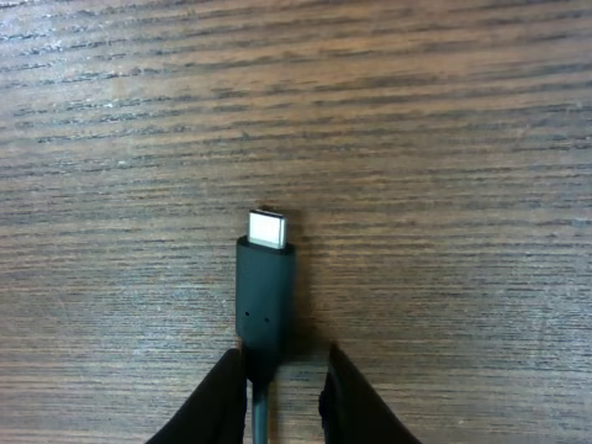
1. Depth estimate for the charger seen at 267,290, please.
around 3.3 in
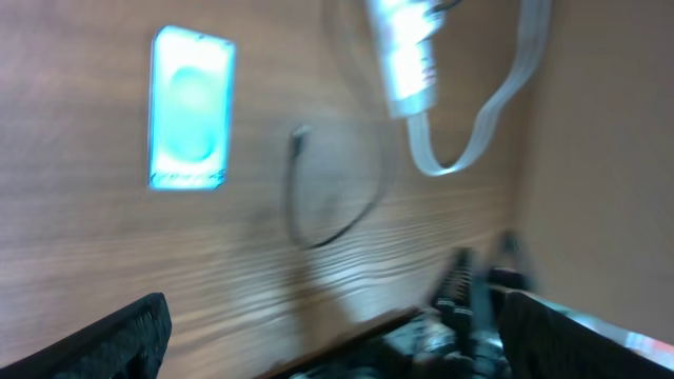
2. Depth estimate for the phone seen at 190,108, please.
around 13.2 in
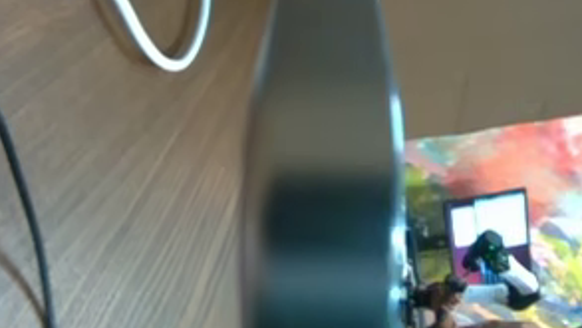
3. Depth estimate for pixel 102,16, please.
around 15.5 in
